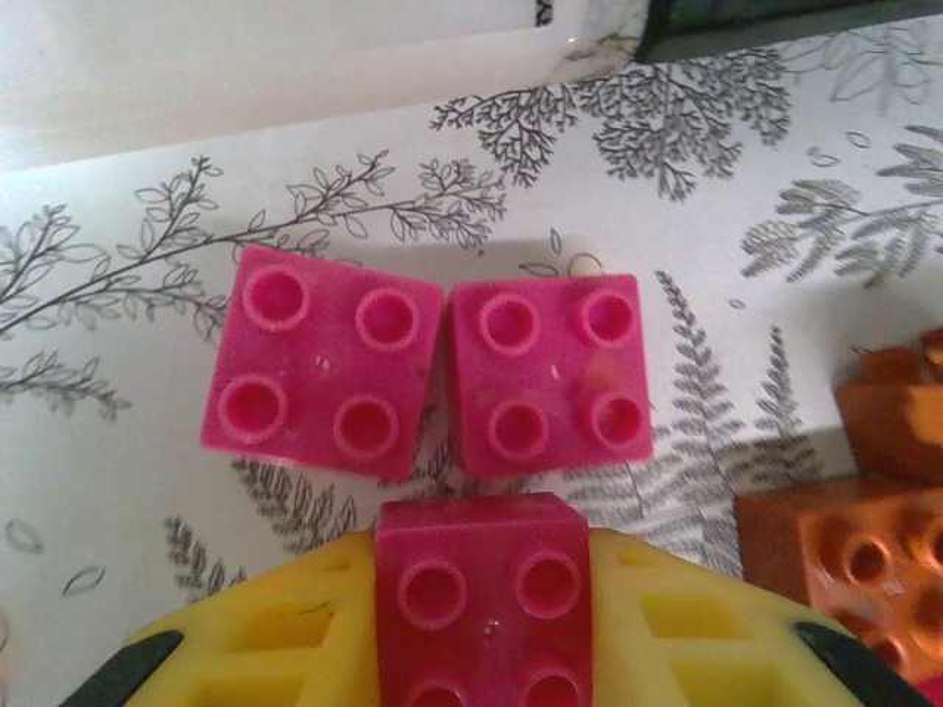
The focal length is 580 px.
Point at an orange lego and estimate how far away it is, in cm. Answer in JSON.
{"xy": [892, 408], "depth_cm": 11.0}
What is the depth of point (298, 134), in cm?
10.8
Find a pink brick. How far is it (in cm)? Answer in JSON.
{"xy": [329, 342], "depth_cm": 8.6}
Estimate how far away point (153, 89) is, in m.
0.072
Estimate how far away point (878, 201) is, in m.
0.127
